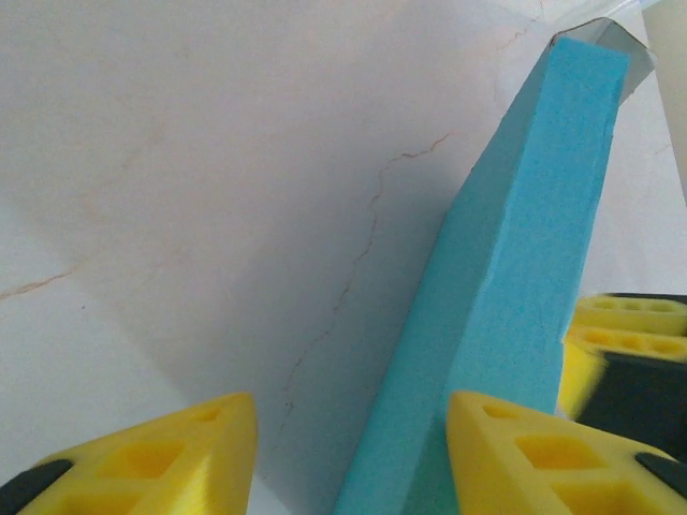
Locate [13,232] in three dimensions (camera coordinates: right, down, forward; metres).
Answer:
(-0.117, -0.009, 0.148)

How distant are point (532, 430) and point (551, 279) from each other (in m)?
0.056

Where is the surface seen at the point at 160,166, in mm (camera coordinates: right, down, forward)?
(-78, -38, 179)

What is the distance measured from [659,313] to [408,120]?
0.559ft

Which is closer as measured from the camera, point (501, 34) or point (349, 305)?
point (349, 305)

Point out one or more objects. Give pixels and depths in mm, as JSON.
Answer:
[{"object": "standing blue wall", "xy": [516, 269], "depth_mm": 116}]

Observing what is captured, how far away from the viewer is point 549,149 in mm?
131

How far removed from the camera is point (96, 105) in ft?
0.555

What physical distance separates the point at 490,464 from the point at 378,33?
0.262 metres

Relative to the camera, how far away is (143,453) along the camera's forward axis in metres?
0.072

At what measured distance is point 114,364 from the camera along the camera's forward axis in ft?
0.522

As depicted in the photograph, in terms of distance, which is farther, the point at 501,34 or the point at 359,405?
the point at 501,34

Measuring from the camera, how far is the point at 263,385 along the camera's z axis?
0.189 meters

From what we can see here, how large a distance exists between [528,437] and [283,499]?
0.151 metres

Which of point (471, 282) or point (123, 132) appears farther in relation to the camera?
point (123, 132)

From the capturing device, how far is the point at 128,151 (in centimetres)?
17.3

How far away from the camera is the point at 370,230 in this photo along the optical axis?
0.776 feet

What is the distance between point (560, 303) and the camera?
0.114 metres
